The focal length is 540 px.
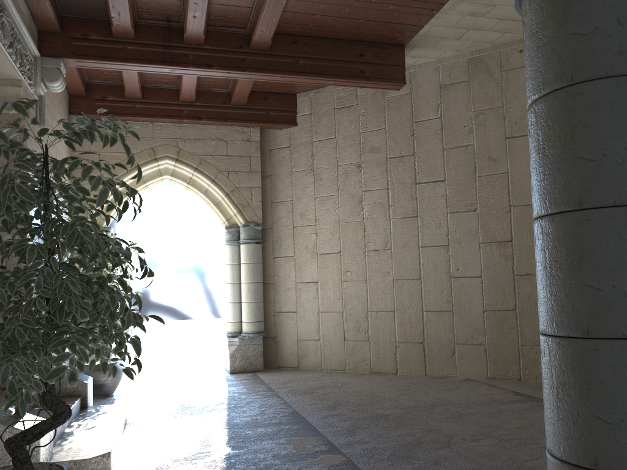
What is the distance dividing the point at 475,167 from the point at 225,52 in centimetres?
268

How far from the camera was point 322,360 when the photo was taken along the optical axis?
6303 mm

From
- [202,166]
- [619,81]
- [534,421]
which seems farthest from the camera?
[202,166]

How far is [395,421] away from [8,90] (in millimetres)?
3672

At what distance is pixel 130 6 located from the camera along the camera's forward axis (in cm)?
418

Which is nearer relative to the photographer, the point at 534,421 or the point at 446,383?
the point at 534,421

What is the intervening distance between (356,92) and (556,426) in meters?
5.64

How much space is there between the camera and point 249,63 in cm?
496

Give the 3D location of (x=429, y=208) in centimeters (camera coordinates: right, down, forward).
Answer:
(123, -54, 574)

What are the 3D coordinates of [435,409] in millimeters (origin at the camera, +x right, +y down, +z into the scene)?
(921, 1133, 4111)

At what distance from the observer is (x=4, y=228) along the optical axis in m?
1.79

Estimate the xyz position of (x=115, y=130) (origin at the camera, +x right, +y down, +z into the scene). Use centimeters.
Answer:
(-74, -48, 202)

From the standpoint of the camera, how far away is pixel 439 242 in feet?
18.6

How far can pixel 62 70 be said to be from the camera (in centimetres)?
456

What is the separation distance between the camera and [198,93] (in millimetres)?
6289

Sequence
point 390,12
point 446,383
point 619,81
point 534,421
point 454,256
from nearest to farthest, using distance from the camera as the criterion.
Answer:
point 619,81 → point 534,421 → point 390,12 → point 446,383 → point 454,256

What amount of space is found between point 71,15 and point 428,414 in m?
4.33

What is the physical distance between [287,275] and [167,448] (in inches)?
137

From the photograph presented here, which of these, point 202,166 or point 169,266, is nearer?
point 202,166

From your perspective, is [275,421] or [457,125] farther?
[457,125]

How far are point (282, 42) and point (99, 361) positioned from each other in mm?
3474

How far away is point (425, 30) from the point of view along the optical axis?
5.11 metres

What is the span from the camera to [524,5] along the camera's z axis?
111cm
